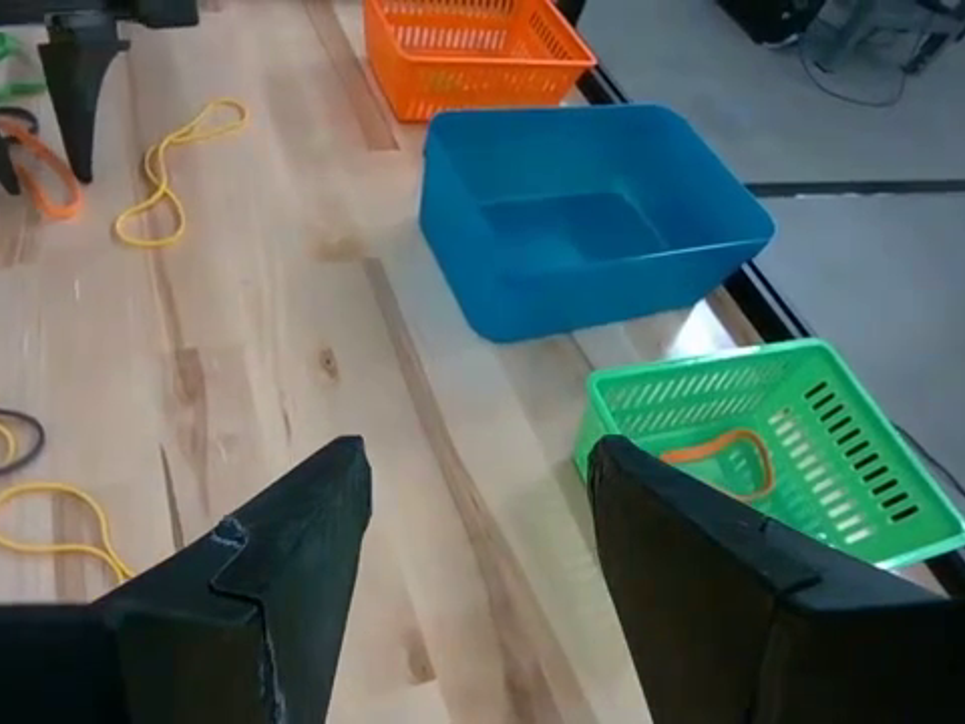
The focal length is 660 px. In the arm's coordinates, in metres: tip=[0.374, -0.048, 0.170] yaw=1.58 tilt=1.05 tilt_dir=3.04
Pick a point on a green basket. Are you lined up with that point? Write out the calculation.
Green basket: pixel (766, 447)
Going straight down, the gripper lands at: (363, 694)
Error right in the picture: about 0.213 m
Error up in the picture: about 0.132 m
Picture right, in the arm's axes = (cos(yaw), sin(yaw)) = (cos(1.58), sin(1.58)) = (-0.009, 1.000)
Picture up, in the arm's axes = (-sin(yaw), cos(yaw)) = (-1.000, -0.009)
Move = error right * picture right + error up * picture up = 0.213 * (-0.009, 1.000) + 0.132 * (-1.000, -0.009) = (-0.134, 0.212) m
Goal = tip + move = (0.374, -0.048) + (-0.134, 0.212) = (0.240, 0.164) m
Distance to move = sqrt((-0.134)^2 + 0.212^2) = 0.251 m
Lined up (within 0.02 m)? 0.251 >= 0.02, so no
